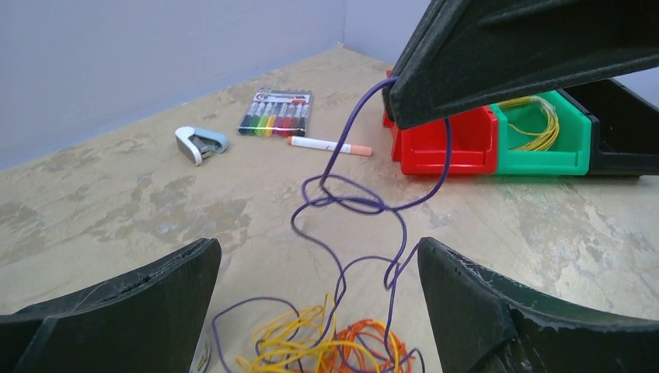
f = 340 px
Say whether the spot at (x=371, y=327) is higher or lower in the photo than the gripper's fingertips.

Lower.

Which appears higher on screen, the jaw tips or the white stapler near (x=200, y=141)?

The white stapler near (x=200, y=141).

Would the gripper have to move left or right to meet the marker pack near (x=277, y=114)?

Left.

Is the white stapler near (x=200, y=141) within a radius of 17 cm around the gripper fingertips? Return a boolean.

false

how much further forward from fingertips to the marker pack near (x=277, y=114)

362 mm.

